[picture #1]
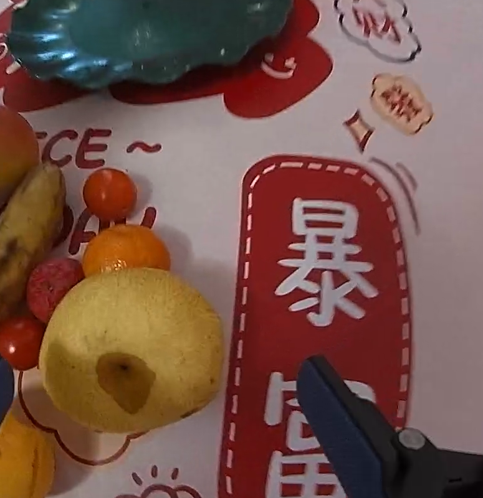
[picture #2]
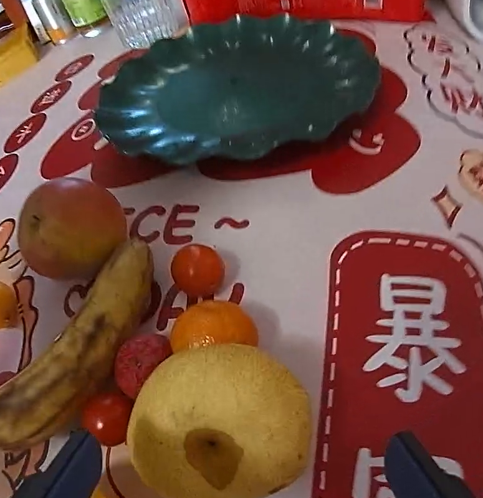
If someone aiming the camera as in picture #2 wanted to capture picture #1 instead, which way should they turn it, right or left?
right

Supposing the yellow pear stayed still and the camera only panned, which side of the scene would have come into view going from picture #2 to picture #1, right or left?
right

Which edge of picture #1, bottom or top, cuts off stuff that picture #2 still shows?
top

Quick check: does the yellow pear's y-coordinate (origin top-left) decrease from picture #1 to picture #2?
no

